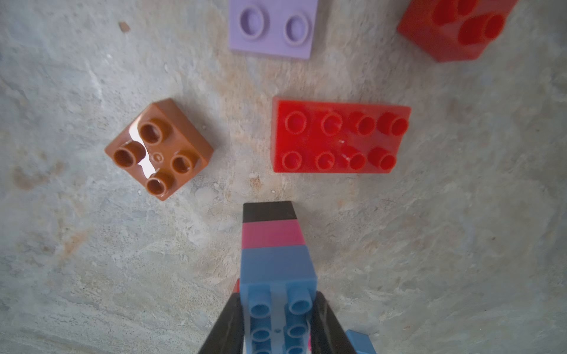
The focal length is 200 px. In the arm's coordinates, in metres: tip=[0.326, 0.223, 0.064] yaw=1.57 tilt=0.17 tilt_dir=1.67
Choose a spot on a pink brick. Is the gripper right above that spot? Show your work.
Pink brick: at (276, 232)
Spot straight below the gripper: (276, 301)
Error right in the picture ≈ 0.004 m
Error up in the picture ≈ 0.022 m
Picture right, in the arm's axes = (cos(yaw), sin(yaw)) = (cos(1.57), sin(1.57)) = (0.001, 1.000)
Picture up, in the arm's axes = (-sin(yaw), cos(yaw)) = (-1.000, 0.001)
Move = error right × picture right + error up × picture up = 0.004 × (0.001, 1.000) + 0.022 × (-1.000, 0.001) = (-0.022, 0.004) m
New position = tip + move = (0.326, 0.223) + (-0.022, 0.004) = (0.304, 0.227) m
Distance to move = √((-0.022)² + 0.004²) = 0.022 m
Lined up (within 0.02 m)? 0.022 ≥ 0.02, so no
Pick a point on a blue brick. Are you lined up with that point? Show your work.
Blue brick: at (278, 277)
Spot straight below the gripper: (276, 301)
Error right in the picture ≈ 0.000 m
Error up in the picture ≈ 0.021 m
Picture right, in the arm's axes = (cos(yaw), sin(yaw)) = (cos(1.57), sin(1.57)) = (0.001, 1.000)
Picture up, in the arm's axes = (-sin(yaw), cos(yaw)) = (-1.000, 0.001)
Move = error right × picture right + error up × picture up = 0.000 × (0.001, 1.000) + 0.021 × (-1.000, 0.001) = (-0.021, 0.000) m
New position = tip + move = (0.326, 0.223) + (-0.021, 0.000) = (0.305, 0.223) m
Distance to move = √((-0.021)² + 0.000²) = 0.021 m
Lined up (within 0.02 m)? 0.021 ≥ 0.02, so no
